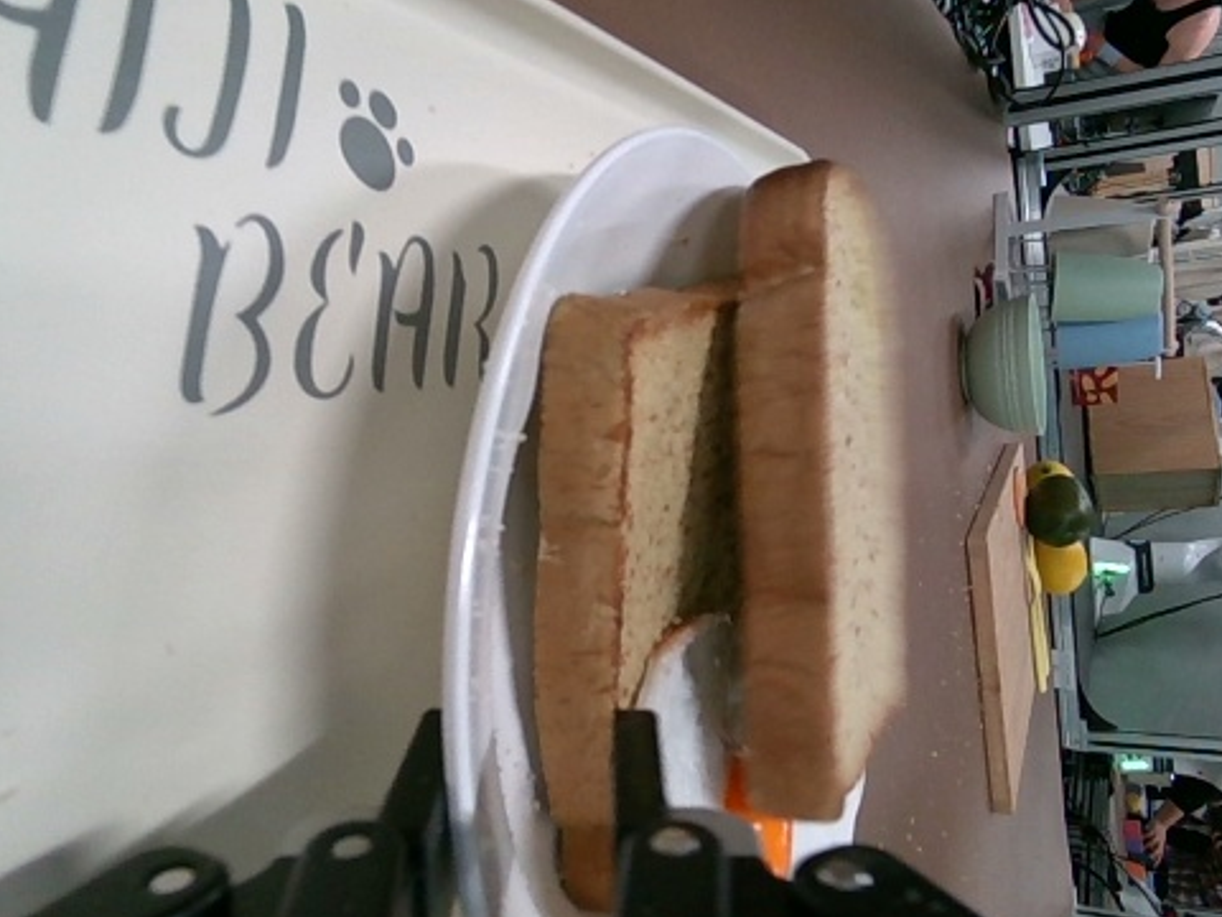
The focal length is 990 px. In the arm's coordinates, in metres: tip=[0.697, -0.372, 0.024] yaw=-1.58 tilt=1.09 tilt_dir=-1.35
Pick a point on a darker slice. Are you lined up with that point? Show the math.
Darker slice: at (617, 538)
Going straight down, the gripper lands at: (405, 749)
Offset right in the picture ≈ 0.018 m
Offset up in the picture ≈ 0.037 m
Picture right, in the arm's axes = (cos(yaw), sin(yaw)) = (cos(-1.58), sin(-1.58)) = (-0.009, -1.000)
Picture up, in the arm's axes = (-sin(yaw), cos(yaw)) = (1.000, -0.009)
Move = offset right × picture right + offset up × picture up = 0.018 × (-0.009, -1.000) + 0.037 × (1.000, -0.009) = (0.037, -0.018) m
Target = tip + move = (0.697, -0.372) + (0.037, -0.018) = (0.734, -0.390) m
Length of the move = √(0.037² + (-0.018)²) = 0.041 m
Lined up (within 0.02 m)? 0.041 ≥ 0.02, so no
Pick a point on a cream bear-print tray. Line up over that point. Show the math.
Cream bear-print tray: at (34, 538)
Going straight down, the gripper lands at: (405, 749)
Offset right in the picture ≈ -0.071 m
Offset up in the picture ≈ 0.040 m
Picture right, in the arm's axes = (cos(yaw), sin(yaw)) = (cos(-1.58), sin(-1.58)) = (-0.009, -1.000)
Picture up, in the arm's axes = (-sin(yaw), cos(yaw)) = (1.000, -0.009)
Move = offset right × picture right + offset up × picture up = -0.071 × (-0.009, -1.000) + 0.040 × (1.000, -0.009) = (0.041, 0.071) m
Target = tip + move = (0.697, -0.372) + (0.041, 0.071) = (0.738, -0.301) m
Length of the move = √(0.041² + 0.071²) = 0.082 m
Already lined up (within 0.02 m)? 0.082 ≥ 0.02, so no
